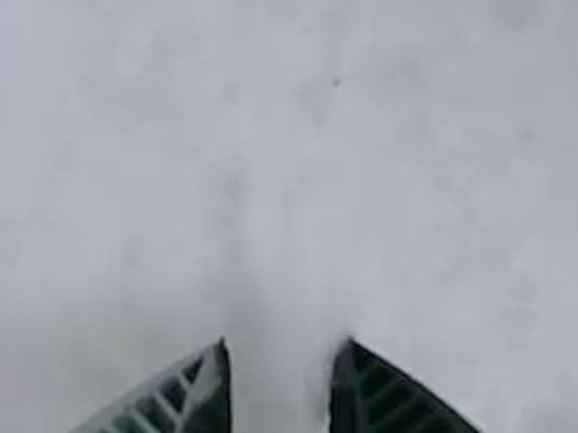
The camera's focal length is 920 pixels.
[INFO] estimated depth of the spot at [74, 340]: 6.5 inches
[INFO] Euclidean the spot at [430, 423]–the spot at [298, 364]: 1.8 inches
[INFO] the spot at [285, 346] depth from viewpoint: 6.3 inches
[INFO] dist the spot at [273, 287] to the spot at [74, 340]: 1.5 inches
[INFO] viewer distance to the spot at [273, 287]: 6.3 inches
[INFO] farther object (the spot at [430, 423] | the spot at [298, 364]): The spot at [298, 364]
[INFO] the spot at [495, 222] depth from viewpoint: 6.2 inches
